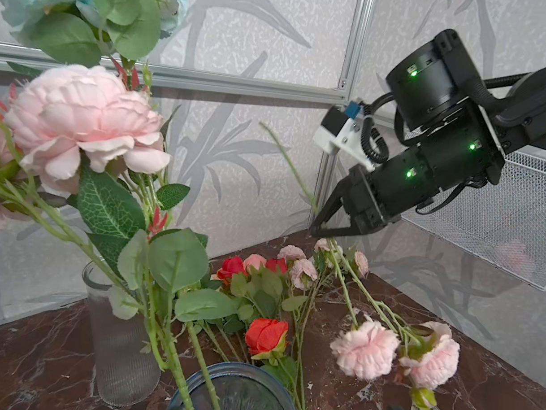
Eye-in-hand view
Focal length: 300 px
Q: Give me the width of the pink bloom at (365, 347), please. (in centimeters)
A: Around 7.9 cm
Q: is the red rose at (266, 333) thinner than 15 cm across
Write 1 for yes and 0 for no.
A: 1
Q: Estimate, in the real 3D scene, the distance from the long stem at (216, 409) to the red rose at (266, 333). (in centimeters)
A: Around 26.3 cm
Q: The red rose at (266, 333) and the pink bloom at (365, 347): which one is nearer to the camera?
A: The pink bloom
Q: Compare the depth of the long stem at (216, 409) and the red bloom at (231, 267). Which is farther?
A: The red bloom
